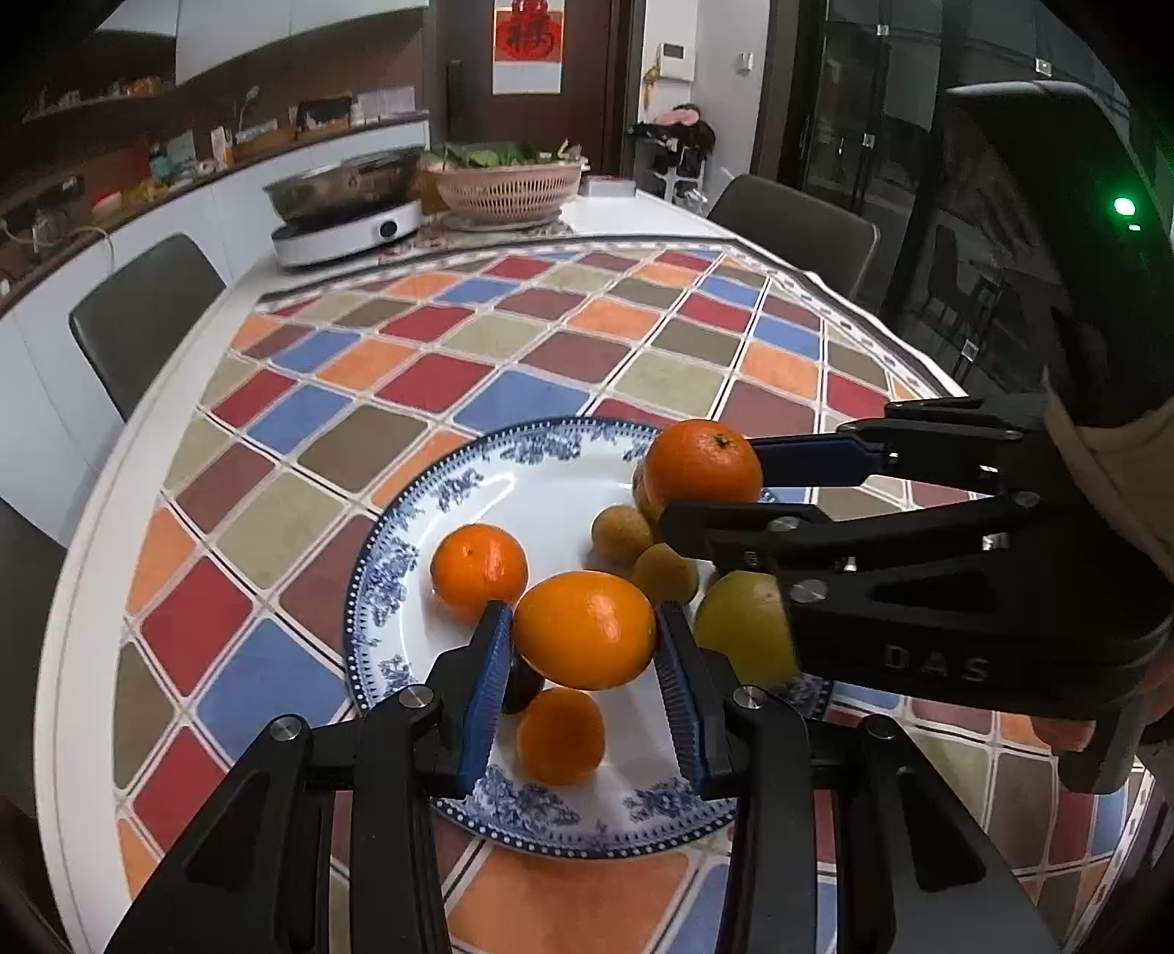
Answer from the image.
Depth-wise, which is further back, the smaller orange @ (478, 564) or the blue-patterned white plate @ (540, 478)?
The blue-patterned white plate.

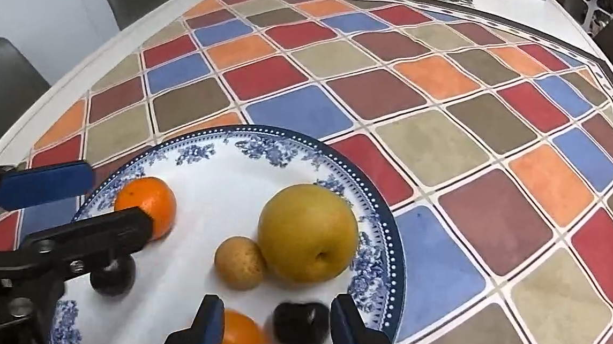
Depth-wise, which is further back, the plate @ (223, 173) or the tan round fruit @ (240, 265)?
The plate.

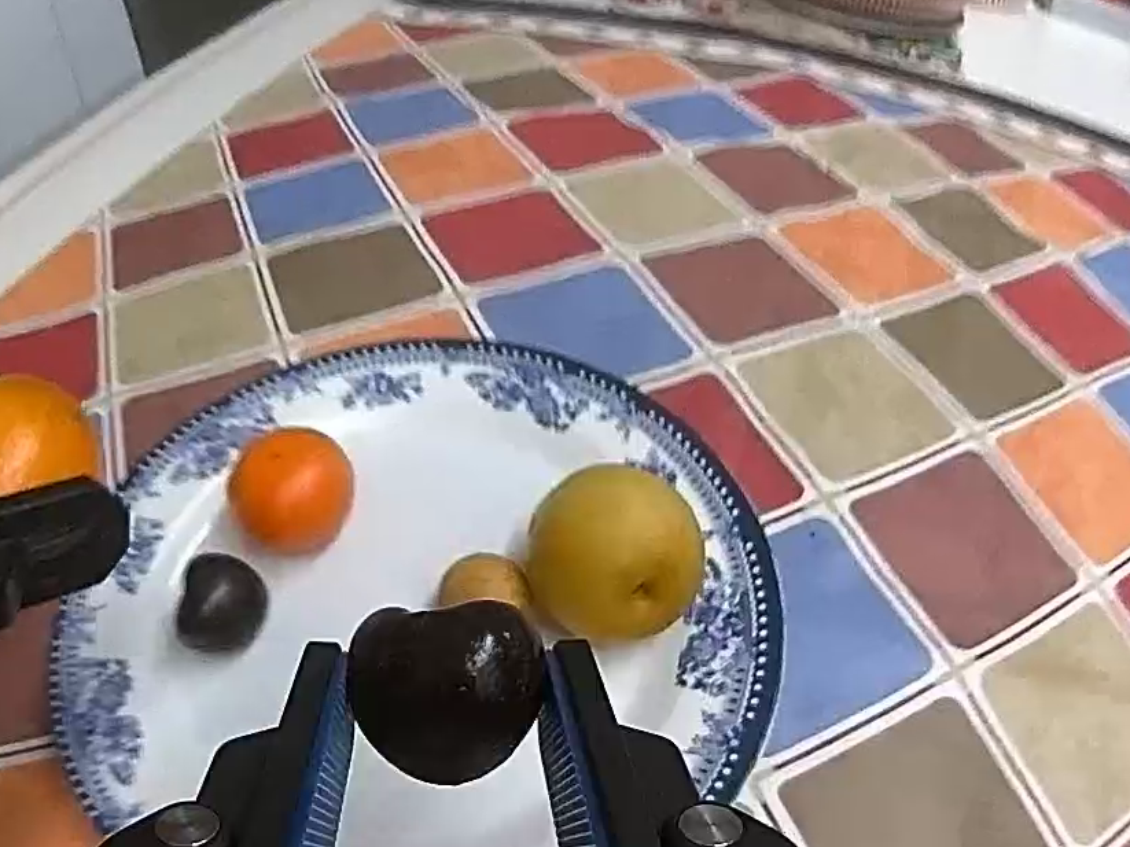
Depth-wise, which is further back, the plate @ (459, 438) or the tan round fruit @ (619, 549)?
The plate.

